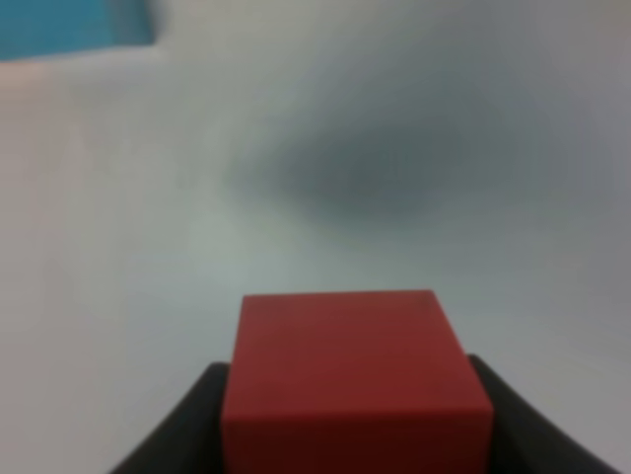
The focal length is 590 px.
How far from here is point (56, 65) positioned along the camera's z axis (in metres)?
0.21

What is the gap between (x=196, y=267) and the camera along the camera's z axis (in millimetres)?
228

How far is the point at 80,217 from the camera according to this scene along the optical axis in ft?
0.74

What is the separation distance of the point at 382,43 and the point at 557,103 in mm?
64

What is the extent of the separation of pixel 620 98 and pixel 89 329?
21.4cm

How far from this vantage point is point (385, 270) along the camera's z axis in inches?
8.86

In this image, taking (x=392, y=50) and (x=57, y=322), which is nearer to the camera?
(x=392, y=50)

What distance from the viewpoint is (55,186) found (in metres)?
0.22

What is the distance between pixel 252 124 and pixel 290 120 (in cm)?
1.4

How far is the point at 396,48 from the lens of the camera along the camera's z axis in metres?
0.20

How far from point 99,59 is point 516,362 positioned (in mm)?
191

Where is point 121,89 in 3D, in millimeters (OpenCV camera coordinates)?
(-68, -53, 212)

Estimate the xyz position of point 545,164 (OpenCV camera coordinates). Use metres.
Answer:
(0.083, -0.027, 0.213)

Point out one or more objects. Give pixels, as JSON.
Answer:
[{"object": "red cube", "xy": [352, 379]}]

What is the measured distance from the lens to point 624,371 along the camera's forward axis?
233 mm

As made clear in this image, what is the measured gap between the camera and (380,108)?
0.21 meters
